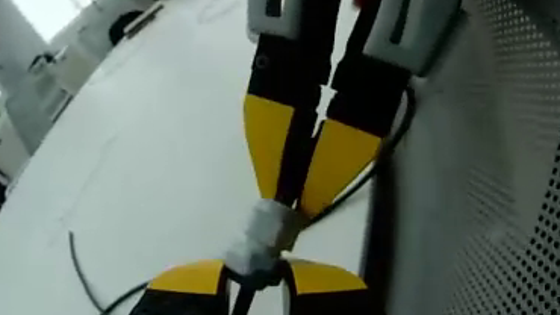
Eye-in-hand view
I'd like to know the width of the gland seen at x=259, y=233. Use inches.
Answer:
~0.6 in
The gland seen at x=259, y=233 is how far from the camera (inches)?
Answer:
~4.2 in
